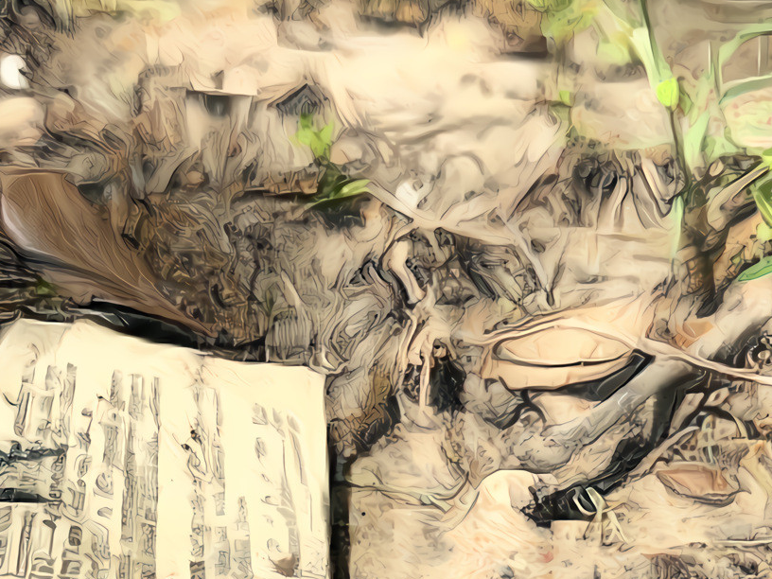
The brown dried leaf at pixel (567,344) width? 16 millimeters
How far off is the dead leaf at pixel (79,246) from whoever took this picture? 223 millimeters
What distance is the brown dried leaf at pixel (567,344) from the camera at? 223 millimeters
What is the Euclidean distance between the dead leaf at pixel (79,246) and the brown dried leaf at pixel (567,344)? 107 millimeters
